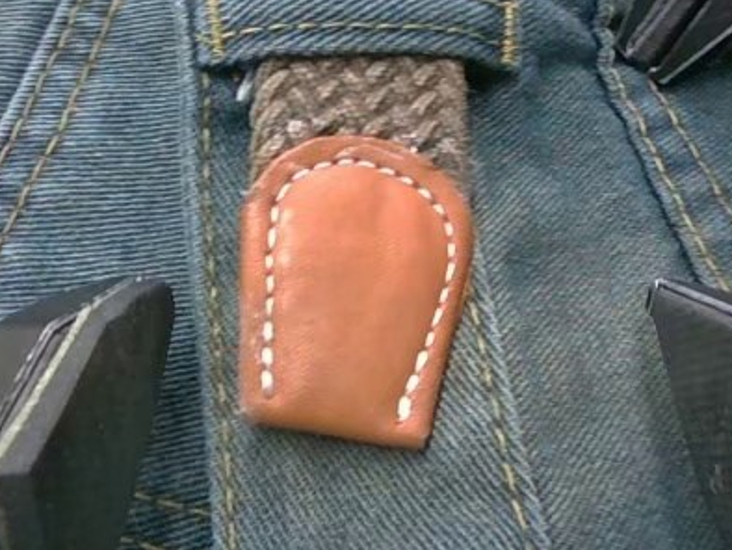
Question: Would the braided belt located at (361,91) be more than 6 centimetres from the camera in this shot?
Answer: Yes.

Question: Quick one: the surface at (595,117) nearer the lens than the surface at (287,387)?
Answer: No.

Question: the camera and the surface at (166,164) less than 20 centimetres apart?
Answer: Yes.

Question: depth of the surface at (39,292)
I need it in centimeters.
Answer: 10 centimetres.

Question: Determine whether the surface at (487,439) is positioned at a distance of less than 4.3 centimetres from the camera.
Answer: No.

